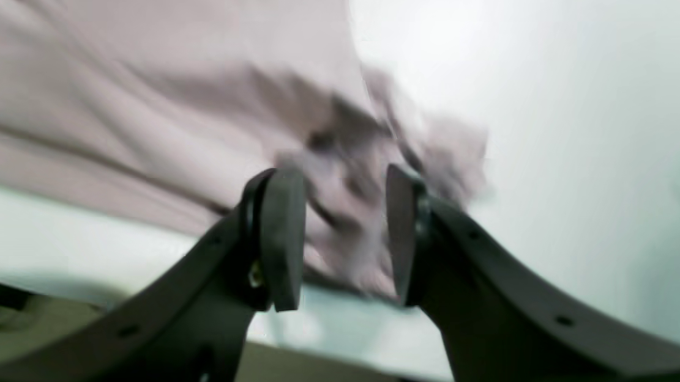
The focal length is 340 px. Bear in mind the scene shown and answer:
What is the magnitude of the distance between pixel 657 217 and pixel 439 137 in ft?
0.773

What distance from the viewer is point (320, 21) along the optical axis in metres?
0.214

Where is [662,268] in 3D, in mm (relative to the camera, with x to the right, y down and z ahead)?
(308, 74, 310)

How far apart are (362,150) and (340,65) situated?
58mm

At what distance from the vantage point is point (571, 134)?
0.874 feet

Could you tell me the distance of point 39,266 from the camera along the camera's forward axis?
20.8 cm

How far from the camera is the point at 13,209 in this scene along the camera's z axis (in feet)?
0.662

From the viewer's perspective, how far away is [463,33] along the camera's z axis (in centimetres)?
23.4

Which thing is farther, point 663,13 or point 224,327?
point 663,13

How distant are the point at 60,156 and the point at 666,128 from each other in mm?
457

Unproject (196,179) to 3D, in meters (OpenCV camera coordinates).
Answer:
(-0.082, -0.006, 0.193)

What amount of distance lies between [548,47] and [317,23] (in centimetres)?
17.2

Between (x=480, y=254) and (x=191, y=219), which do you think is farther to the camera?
(x=191, y=219)

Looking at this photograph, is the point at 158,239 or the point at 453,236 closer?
the point at 453,236

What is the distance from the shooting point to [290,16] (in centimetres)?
21.0

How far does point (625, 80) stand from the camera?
27.0cm

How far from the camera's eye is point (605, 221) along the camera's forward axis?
0.943ft

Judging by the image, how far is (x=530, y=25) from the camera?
24.4cm

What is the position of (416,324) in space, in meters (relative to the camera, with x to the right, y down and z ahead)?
(0.062, 0.108, 0.265)

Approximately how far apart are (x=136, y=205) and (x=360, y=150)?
5.75 inches
